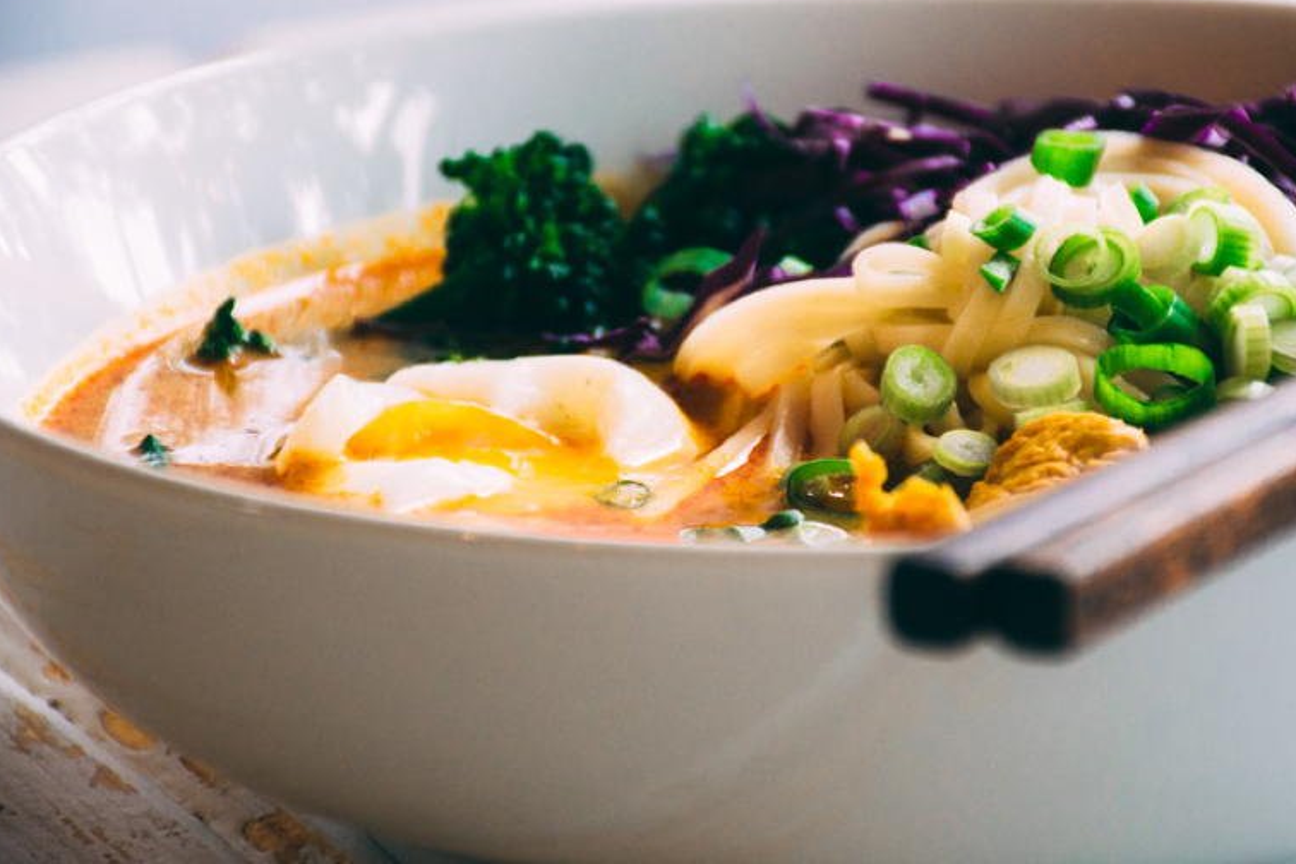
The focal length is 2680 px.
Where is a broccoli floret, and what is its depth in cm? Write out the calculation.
Position in the image: (525, 247)
Opposite edges: (455, 333), (592, 160)
Size in pixels = √((592 - 455)² + (333 - 160)²) = 221 px
True size ≈ 3.9 cm
Distance = focal length · true size / size in pixels = 2680 · 3.9 / 221 = 47.3 cm
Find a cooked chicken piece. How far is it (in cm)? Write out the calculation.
Position in the image: (1053, 455)
Opposite edges: (969, 492), (1139, 429)
Size in pixels = √((1139 - 969)² + (492 - 429)²) = 181 px
True size ≈ 2.4 cm
Distance = focal length · true size / size in pixels = 2680 · 2.4 / 181 = 35.5 cm
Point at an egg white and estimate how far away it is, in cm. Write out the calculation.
Position in the image: (510, 391)
Opposite edges: (280, 450), (688, 419)
Size in pixels = √((688 - 280)² + (450 - 419)²) = 409 px
True size ≈ 6.2 cm
Distance = focal length · true size / size in pixels = 2680 · 6.2 / 409 = 40.6 cm
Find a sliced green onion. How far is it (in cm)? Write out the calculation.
Position in the image: (1158, 362)
Opposite edges: (1094, 383), (1214, 383)
Size in pixels = 1214 - 1094 = 120 px
True size ≈ 1.7 cm
Distance = focal length · true size / size in pixels = 2680 · 1.7 / 120 = 38.0 cm
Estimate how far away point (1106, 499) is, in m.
0.257
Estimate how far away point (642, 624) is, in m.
0.283
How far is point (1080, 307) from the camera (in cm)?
39.8
